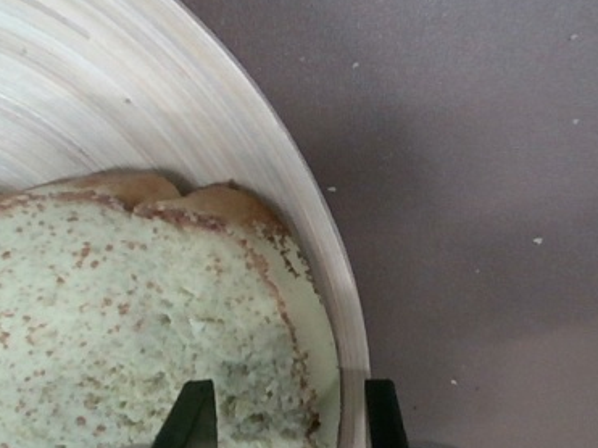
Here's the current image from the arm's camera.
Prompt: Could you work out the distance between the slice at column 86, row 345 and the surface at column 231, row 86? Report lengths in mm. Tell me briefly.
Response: I'd say 87 mm.

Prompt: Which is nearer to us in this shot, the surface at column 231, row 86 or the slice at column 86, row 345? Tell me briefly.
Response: The surface at column 231, row 86 sits closer.

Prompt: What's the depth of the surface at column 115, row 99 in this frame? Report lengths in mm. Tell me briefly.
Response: That's 169 mm.

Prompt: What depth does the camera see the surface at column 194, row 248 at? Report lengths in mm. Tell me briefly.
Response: I'd estimate 162 mm.

